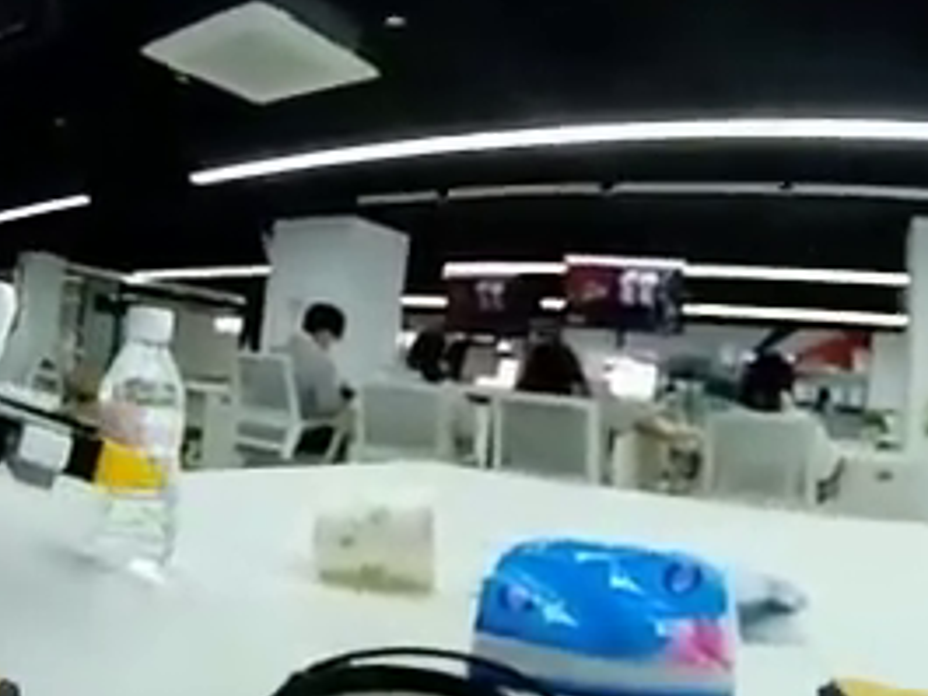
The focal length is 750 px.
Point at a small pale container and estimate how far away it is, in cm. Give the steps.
Position in the image: (376, 540)
Edge pixels: (313, 547), (432, 547)
Size in the image = 432 - 313 = 119 px
Real size ~ 8.2 cm
Distance from the camera = focal length * real size / size in the image = 750 * 8.2 / 119 = 51.7 cm
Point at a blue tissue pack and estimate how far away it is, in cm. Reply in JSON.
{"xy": [607, 610], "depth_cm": 34.9}
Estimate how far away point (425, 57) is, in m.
3.950
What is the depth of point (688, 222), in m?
4.836
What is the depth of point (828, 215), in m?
4.500
